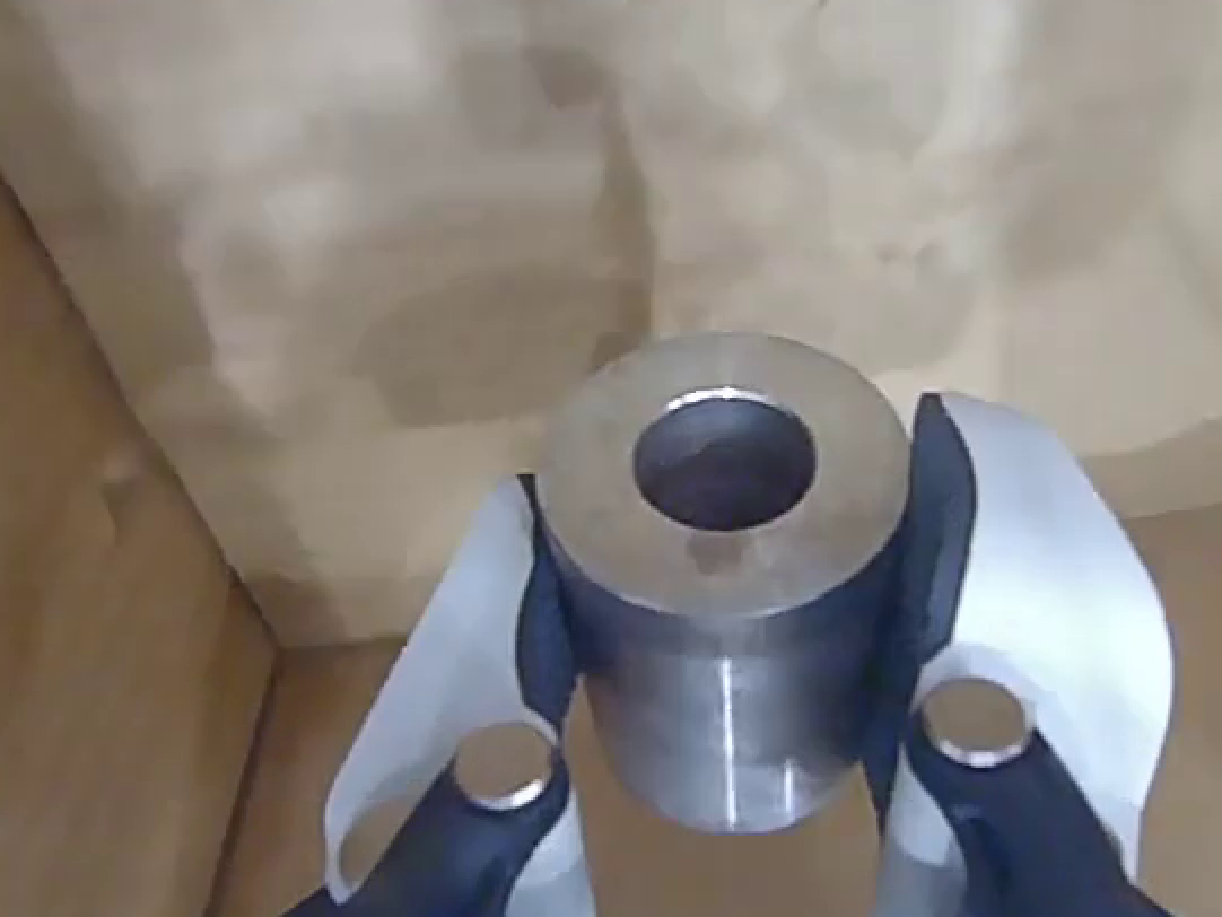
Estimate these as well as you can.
How wide should I open the fingers to get around the grey metal cylinder at (719,484)? Give it in centimeters. -> 3.2
I'm curious how long the grey metal cylinder at (719,484) is. Give it in centimeters. -> 5.2
In this picture, how far from the camera is the grey metal cylinder at (719,484)? Give it in centimeters. -> 12.1
